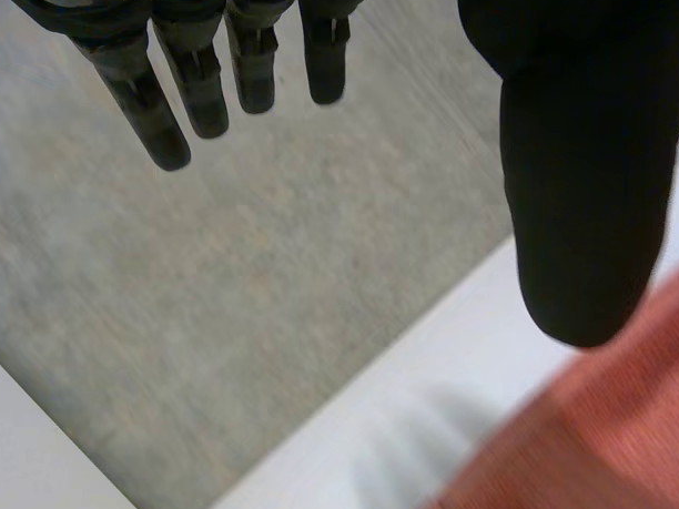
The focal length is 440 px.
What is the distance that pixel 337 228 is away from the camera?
59.8cm

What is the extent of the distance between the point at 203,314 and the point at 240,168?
199mm

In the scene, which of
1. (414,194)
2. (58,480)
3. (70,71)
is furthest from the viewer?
(414,194)

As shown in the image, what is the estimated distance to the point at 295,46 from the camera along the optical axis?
55.2cm

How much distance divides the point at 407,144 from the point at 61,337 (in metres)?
0.52

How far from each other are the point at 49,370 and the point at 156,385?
13.1 cm

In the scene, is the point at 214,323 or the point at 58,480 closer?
the point at 58,480

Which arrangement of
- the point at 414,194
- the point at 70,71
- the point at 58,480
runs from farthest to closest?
the point at 414,194, the point at 70,71, the point at 58,480

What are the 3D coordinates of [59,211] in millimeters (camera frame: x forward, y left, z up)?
(522, 338, 52)

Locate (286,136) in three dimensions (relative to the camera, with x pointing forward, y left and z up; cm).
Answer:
(56.7, 6.8, 15.2)

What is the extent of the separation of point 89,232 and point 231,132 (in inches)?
8.42

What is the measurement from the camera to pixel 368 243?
609 mm

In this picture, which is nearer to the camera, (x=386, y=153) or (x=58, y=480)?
(x=58, y=480)

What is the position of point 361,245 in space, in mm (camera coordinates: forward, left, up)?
(607, -30, 12)

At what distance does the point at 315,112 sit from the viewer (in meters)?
0.57

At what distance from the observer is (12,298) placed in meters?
0.53

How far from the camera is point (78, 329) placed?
548 mm

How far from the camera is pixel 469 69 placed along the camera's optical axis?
606 mm

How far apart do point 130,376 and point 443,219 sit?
48.0cm

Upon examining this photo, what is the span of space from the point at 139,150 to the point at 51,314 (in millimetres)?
233

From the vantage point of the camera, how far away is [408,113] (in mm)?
597

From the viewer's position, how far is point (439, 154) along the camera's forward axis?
0.61m

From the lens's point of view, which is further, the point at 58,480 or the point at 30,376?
the point at 30,376
